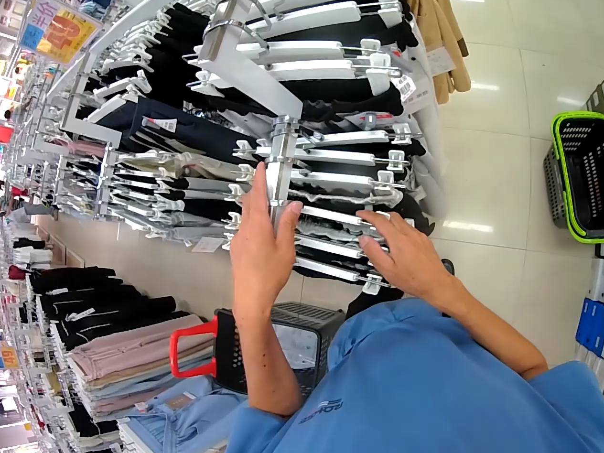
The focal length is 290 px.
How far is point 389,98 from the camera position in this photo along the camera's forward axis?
325 mm

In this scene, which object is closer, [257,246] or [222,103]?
[257,246]

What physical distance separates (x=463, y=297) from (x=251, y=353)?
0.285 m

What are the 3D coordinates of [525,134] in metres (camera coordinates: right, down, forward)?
(1.192, -0.496, 1.178)

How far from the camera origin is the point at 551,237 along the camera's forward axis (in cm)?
111.6

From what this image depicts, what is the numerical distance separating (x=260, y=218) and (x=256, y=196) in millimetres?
30

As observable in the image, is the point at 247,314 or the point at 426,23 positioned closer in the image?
the point at 247,314

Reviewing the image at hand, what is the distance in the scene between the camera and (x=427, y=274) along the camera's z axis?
356mm

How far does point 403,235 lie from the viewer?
0.379 metres

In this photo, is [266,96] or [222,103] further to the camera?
[222,103]

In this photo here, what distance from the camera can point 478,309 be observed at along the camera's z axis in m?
0.335

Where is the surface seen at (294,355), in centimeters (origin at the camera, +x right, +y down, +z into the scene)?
(-4.7, 66.7, 141.7)

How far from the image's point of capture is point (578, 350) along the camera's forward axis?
3.021 ft

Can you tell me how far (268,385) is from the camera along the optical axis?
35.7 centimetres

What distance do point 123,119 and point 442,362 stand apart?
857mm

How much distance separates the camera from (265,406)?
0.367 meters

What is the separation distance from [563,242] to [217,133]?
1671 mm

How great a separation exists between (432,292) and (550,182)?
1.219 metres

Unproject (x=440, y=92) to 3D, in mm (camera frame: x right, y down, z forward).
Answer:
(324, -318, 587)

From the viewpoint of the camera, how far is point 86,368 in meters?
0.939

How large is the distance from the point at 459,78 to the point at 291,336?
4.361ft
